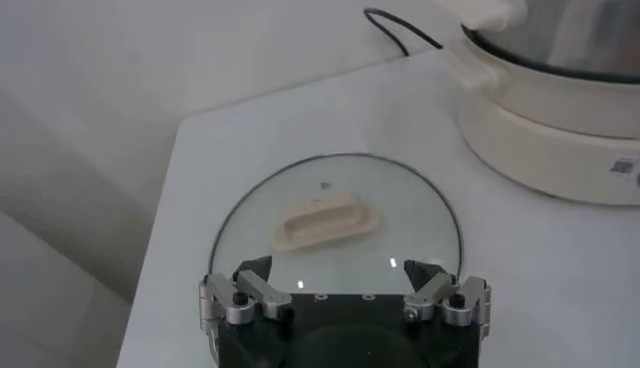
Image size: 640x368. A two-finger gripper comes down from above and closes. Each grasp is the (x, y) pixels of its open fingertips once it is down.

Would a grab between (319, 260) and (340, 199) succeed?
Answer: Yes

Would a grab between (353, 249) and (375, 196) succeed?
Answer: Yes

